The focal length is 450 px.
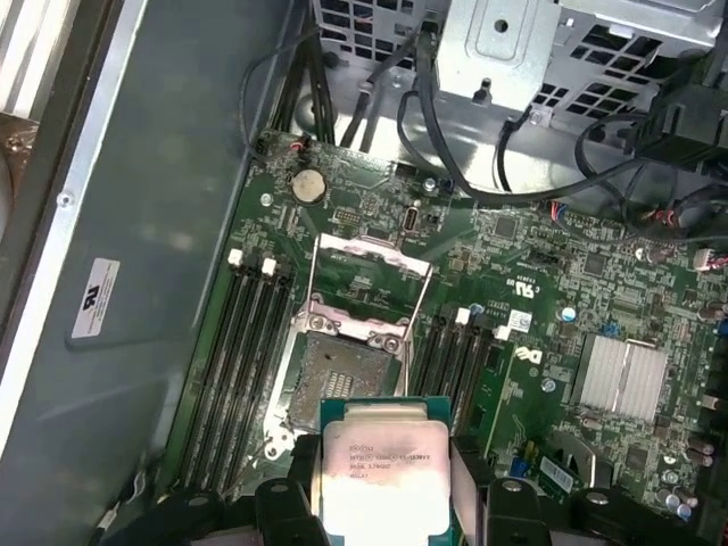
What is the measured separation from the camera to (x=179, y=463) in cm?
26.6

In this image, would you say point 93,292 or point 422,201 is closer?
point 93,292

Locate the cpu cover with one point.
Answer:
(371,266)

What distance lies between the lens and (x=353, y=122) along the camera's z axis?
0.295 meters

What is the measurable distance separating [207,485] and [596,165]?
0.314 m

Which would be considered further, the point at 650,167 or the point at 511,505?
the point at 650,167

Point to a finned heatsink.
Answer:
(620, 375)

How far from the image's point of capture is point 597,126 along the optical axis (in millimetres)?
291

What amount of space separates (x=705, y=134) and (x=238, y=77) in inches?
8.91

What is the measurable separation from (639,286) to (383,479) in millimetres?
210

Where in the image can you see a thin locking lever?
(422,292)

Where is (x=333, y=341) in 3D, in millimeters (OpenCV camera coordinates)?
(-16, 38, 269)

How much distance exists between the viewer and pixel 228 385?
270 millimetres

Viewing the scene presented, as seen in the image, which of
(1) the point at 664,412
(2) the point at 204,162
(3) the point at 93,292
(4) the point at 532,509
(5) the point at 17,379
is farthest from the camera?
(1) the point at 664,412

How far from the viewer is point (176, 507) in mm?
101

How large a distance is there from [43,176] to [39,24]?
264mm

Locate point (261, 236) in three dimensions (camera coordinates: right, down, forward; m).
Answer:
(-0.062, -0.026, 0.278)

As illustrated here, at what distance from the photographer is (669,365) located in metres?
0.268

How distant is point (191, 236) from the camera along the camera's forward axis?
0.232m

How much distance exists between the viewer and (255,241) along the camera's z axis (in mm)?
278
